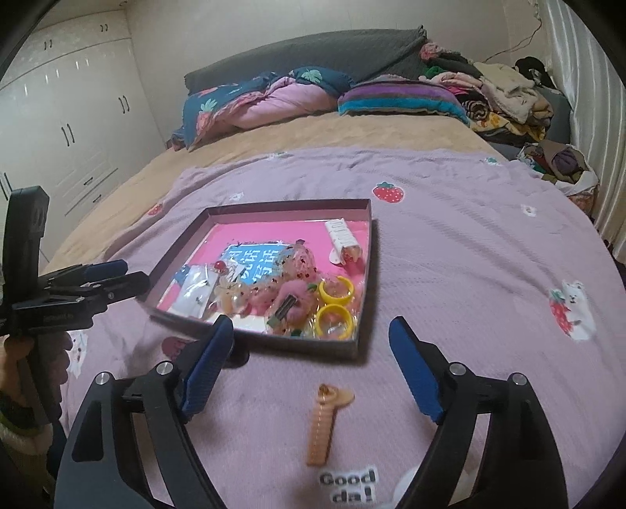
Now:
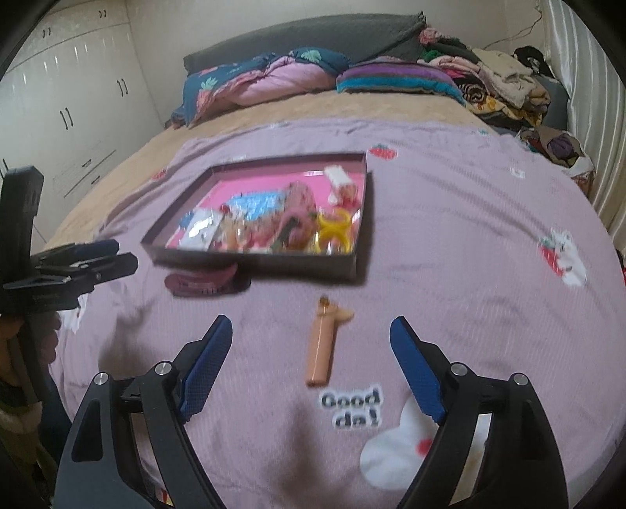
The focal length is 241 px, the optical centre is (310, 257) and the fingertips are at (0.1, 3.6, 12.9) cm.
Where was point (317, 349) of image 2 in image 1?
[316, 434]
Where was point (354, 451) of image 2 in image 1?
out of view
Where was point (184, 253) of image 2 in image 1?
[178, 317]
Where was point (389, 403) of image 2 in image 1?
[384, 482]
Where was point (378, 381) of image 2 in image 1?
[374, 463]
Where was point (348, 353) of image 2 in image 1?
[347, 437]
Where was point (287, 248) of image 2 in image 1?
[286, 323]
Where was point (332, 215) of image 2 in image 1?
[333, 283]
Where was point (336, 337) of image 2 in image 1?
[335, 421]
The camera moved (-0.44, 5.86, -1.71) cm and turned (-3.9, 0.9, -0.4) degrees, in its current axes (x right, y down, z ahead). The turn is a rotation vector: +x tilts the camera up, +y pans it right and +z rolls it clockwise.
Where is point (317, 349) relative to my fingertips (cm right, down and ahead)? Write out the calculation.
Match in image 1: (316, 434)
Lens distortion: too large to triangulate
Depth: about 18.4 cm
Right of the camera: about 0.6 cm
Down from the camera: about 7.4 cm
From the fingertips = (right, down, depth) - fingertips = (0.6, 7.4, 18.4) - (0.1, 3.6, 12.9) = (0.5, 3.8, 5.5) cm
Would the fingertips close on that exact spot? no
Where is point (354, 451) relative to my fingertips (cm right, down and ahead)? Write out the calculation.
Match in image 1: out of view, so can't triangulate
Depth: about 12.8 cm
Right of the camera: about 3.1 cm
Down from the camera: about 13.8 cm
From the fingertips = (right, down, depth) - fingertips = (3.1, 13.8, 12.8) - (0.1, 3.6, 12.9) = (3.0, 10.2, -0.1) cm
Would the fingertips close on that exact spot? no
